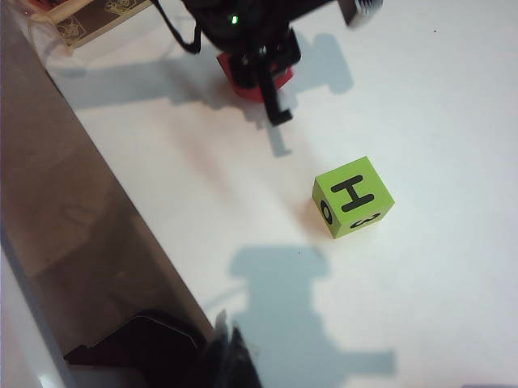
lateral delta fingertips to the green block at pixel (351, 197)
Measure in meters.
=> 0.08 meters right.
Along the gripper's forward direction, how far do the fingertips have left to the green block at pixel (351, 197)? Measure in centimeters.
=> 21 centimeters.
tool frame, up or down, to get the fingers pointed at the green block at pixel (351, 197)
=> Down.
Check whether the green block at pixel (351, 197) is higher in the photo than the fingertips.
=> Yes.
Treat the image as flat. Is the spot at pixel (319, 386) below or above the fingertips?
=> Below.
